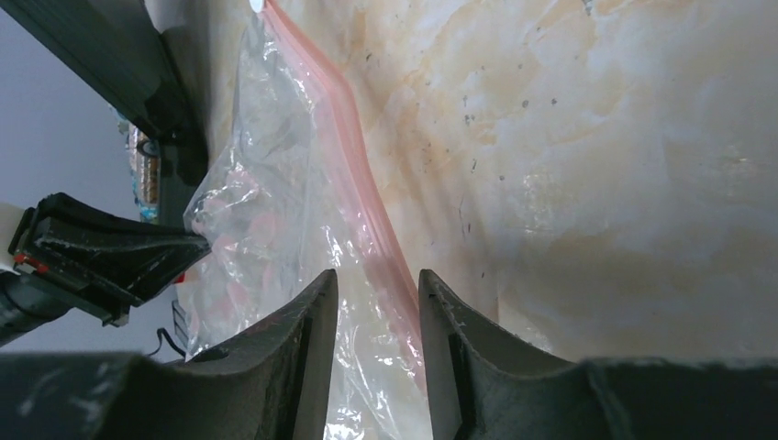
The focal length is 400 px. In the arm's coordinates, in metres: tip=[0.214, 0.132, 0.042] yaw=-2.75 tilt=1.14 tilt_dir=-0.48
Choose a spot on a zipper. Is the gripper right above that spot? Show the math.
Zipper: pixel (342, 137)
Where the gripper would land: (441, 267)
Offset right in the image ≈ -0.063 m
Offset up in the image ≈ 0.059 m
Image right, in the arm's axes = (cos(yaw), sin(yaw)) = (cos(-2.75), sin(-2.75)) = (-0.924, -0.382)
Image up, in the arm's axes = (-sin(yaw), cos(yaw)) = (0.382, -0.924)
Move = offset right × image right + offset up × image up = -0.063 × (-0.924, -0.382) + 0.059 × (0.382, -0.924) = (0.081, -0.030) m
Target = tip + move = (0.214, 0.132) + (0.081, -0.030) = (0.295, 0.102) m
Distance to move = √(0.081² + (-0.030)²) = 0.086 m
Lined up (within 0.02 m)? 0.086 ≥ 0.02, so no
